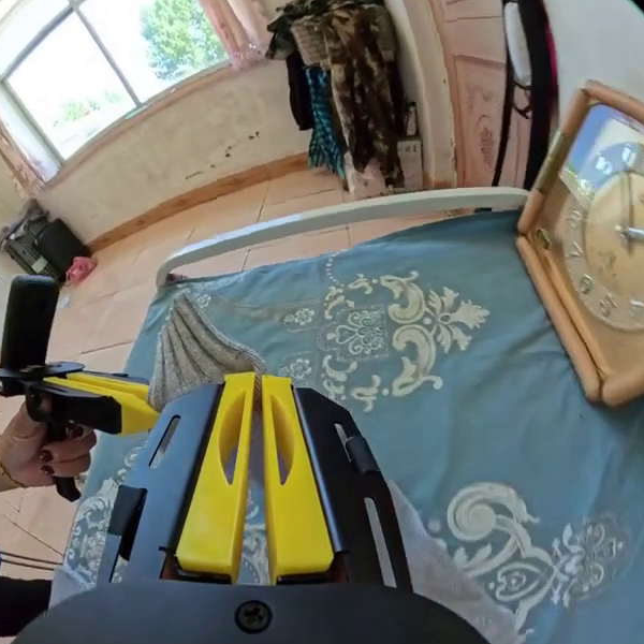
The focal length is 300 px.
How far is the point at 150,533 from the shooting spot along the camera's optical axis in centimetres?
4.7

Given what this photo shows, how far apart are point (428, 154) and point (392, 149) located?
0.620 feet

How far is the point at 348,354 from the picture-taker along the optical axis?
438 mm

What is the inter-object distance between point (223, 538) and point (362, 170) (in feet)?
5.802

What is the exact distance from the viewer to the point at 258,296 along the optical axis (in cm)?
56.9

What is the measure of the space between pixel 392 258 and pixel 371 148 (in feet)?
4.054

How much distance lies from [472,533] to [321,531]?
11.90 inches

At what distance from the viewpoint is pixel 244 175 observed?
8.139ft

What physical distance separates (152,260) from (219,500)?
8.401 feet

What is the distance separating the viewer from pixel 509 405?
0.334m

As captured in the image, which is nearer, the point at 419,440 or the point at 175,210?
the point at 419,440

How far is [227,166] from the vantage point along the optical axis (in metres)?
2.426

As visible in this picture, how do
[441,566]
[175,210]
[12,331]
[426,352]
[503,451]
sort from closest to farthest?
[12,331], [441,566], [503,451], [426,352], [175,210]

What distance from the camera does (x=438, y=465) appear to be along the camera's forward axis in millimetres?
309

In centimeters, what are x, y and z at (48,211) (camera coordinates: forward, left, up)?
(249.7, 305.5, 151.2)

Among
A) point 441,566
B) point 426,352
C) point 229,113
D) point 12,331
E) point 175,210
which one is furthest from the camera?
point 175,210

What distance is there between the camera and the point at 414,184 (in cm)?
161.5

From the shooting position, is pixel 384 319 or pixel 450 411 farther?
pixel 384 319

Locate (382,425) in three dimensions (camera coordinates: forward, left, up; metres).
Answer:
(0.356, -0.078, -0.124)

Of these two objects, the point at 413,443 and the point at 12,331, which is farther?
the point at 413,443

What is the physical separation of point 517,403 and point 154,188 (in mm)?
3196

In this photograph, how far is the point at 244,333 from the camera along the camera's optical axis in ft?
1.691

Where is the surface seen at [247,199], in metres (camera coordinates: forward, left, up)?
(2.384, 0.575, 1.039)
